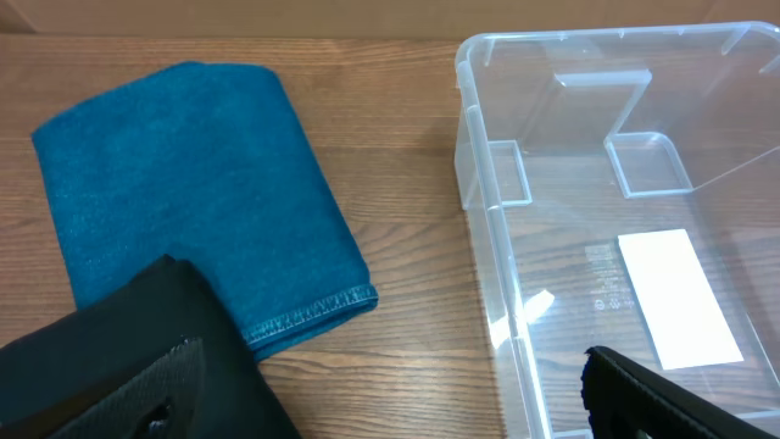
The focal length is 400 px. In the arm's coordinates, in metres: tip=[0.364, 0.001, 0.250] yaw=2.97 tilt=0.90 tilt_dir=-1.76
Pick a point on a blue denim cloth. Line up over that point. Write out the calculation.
Blue denim cloth: pixel (183, 176)
Going straight down, the gripper lands at: (381, 395)
Gap right in the picture ≈ -0.179 m
Gap up in the picture ≈ 0.174 m
Picture right, in the arm's axes = (cos(yaw), sin(yaw)) = (cos(2.97), sin(2.97)) = (-0.985, 0.171)
Picture up, in the arm's axes = (-sin(yaw), cos(yaw)) = (-0.171, -0.985)
Move = gap right × picture right + gap up × picture up = -0.179 × (-0.985, 0.171) + 0.174 × (-0.171, -0.985) = (0.147, -0.202) m
Goal = tip + move = (0.364, 0.001) + (0.147, -0.202) = (0.511, -0.201) m
Distance to move = √(0.147² + (-0.202)²) = 0.250 m
Lined up already (within 0.02 m)? 0.250 ≥ 0.02, so no
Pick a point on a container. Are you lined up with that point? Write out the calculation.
Container: pixel (618, 132)
Going straight down, the gripper lands at: (381, 395)
Gap right in the picture ≈ 0.246 m
Gap up in the picture ≈ 0.256 m
Picture right, in the arm's axes = (cos(yaw), sin(yaw)) = (cos(2.97), sin(2.97)) = (-0.985, 0.171)
Picture up, in the arm's axes = (-sin(yaw), cos(yaw)) = (-0.171, -0.985)
Move = gap right × picture right + gap up × picture up = 0.246 × (-0.985, 0.171) + 0.256 × (-0.171, -0.985) = (-0.286, -0.210) m
Goal = tip + move = (0.364, 0.001) + (-0.286, -0.210) = (0.078, -0.209) m
Distance to move = √((-0.286)² + (-0.210)²) = 0.355 m
Lined up (within 0.02 m)? 0.355 ≥ 0.02, so no
